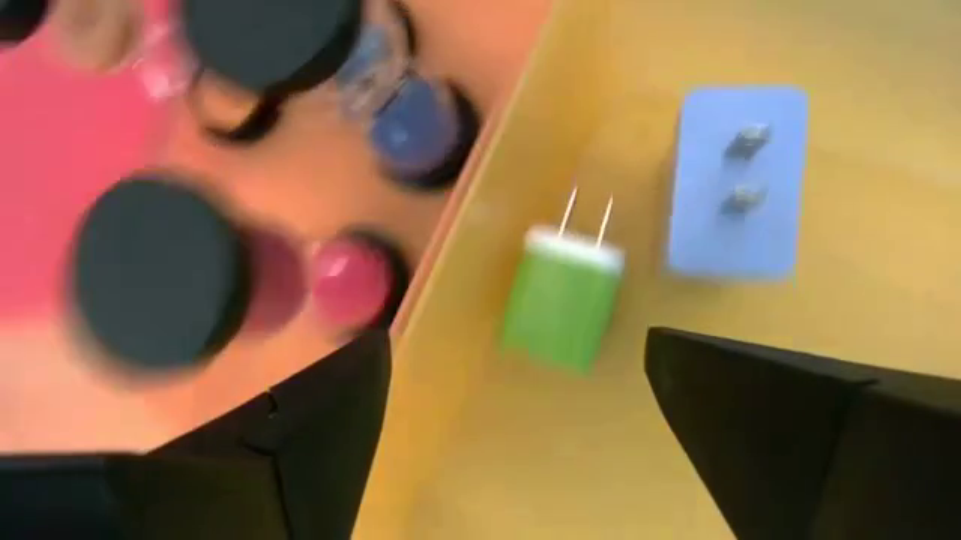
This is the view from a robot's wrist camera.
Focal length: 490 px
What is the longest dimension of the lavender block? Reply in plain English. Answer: The real-world length of the lavender block comes to approximately 4.5 centimeters.
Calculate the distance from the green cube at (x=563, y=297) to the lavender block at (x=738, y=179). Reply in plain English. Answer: The distance from the green cube to the lavender block is 5.7 centimeters.
